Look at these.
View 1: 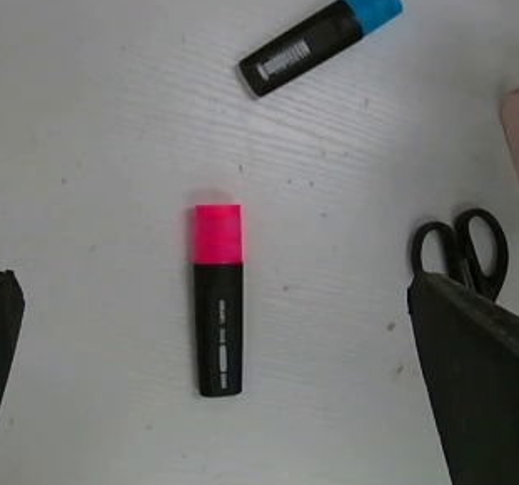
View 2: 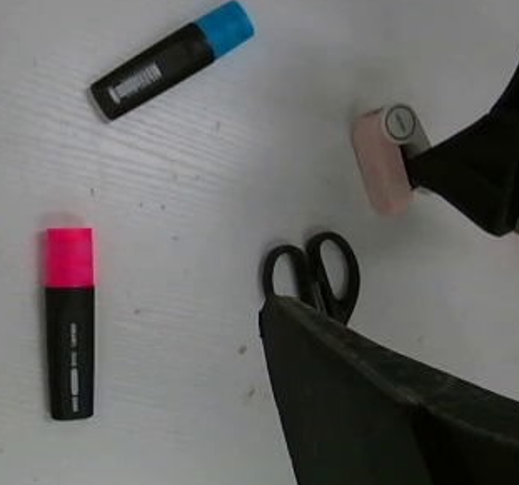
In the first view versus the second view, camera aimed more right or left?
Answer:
left
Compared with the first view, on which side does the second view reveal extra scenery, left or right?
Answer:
right
